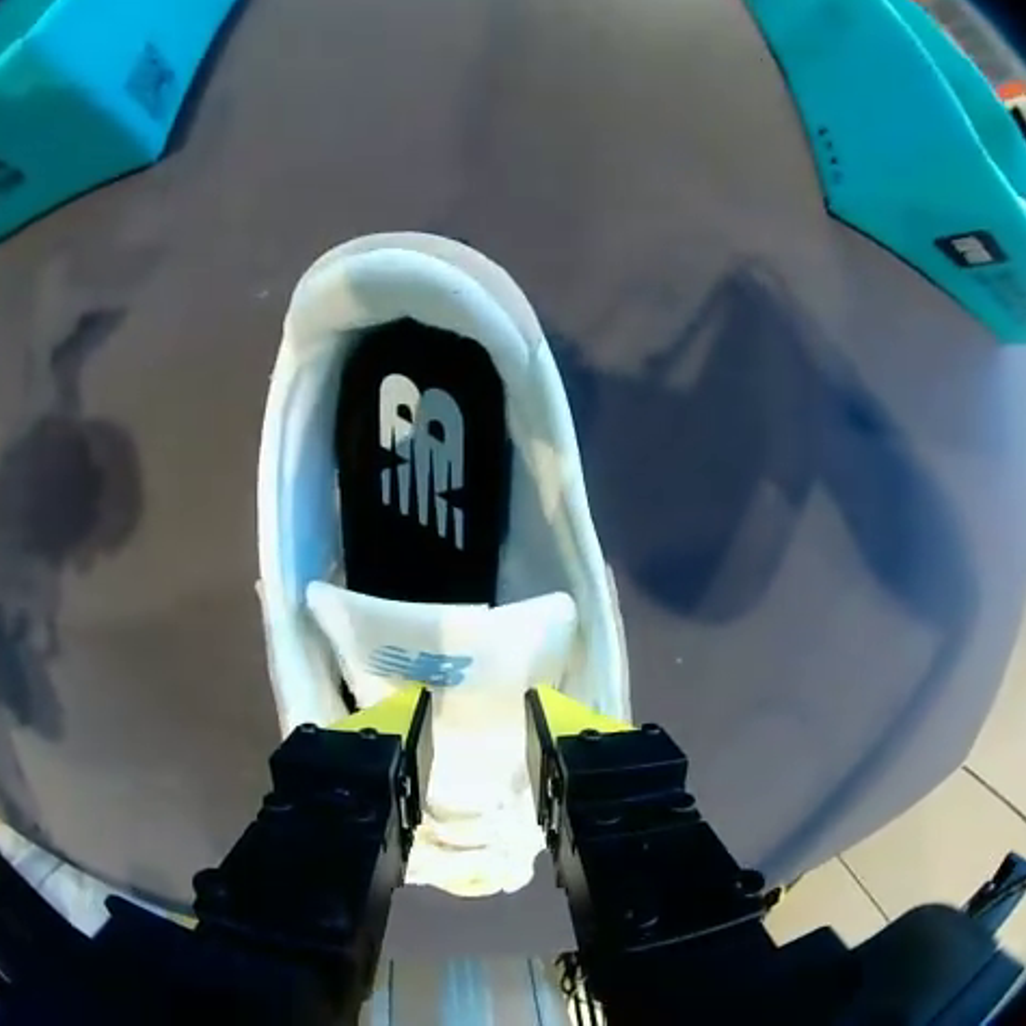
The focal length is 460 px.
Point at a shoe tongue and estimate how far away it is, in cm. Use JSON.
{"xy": [467, 649], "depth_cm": 10.2}
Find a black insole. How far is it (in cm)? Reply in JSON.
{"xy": [420, 409], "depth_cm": 14.8}
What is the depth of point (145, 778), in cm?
21.9
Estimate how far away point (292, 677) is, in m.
0.11
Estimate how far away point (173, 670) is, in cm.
20.4
